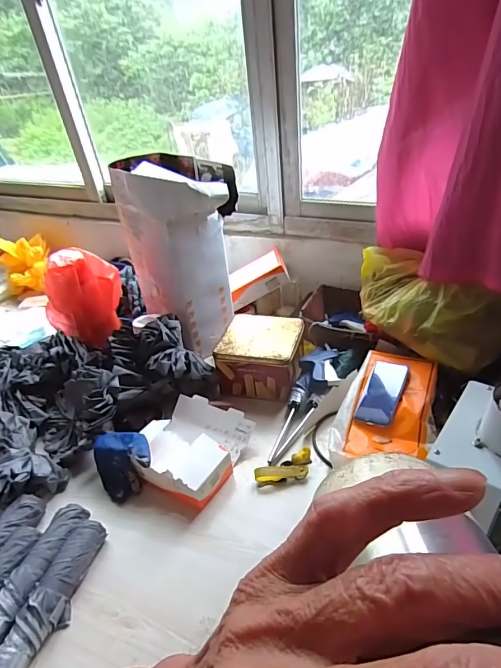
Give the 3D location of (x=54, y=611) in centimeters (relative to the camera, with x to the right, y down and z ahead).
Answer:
(-29.8, 42.3, 59.1)

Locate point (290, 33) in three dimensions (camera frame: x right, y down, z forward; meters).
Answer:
(0.093, -0.651, 1.024)

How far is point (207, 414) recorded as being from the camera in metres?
0.914

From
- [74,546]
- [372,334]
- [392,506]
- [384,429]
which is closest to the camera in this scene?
[392,506]

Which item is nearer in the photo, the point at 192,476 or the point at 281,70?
the point at 192,476

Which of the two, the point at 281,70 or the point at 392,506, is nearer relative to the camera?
the point at 392,506

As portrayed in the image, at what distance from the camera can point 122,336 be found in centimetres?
105.8

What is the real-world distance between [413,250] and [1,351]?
3.530 ft

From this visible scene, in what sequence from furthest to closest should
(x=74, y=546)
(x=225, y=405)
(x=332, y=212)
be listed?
(x=332, y=212)
(x=225, y=405)
(x=74, y=546)

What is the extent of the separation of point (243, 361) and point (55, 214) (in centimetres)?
105.8

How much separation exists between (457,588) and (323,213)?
3.884 feet

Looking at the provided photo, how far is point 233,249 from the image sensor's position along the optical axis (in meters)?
1.360

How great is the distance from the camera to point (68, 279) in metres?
1.066

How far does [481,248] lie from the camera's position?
796 mm

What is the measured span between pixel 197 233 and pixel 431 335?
57.5 centimetres

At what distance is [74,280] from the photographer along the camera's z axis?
3.546 ft

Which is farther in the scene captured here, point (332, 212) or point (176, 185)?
point (332, 212)

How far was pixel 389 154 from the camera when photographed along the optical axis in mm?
973

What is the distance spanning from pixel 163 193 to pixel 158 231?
96 millimetres

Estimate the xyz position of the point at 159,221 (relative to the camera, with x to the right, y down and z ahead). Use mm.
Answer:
(-198, -240, 984)

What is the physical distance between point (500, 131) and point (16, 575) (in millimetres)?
1082

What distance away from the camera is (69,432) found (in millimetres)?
919

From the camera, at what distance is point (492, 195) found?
0.763 m
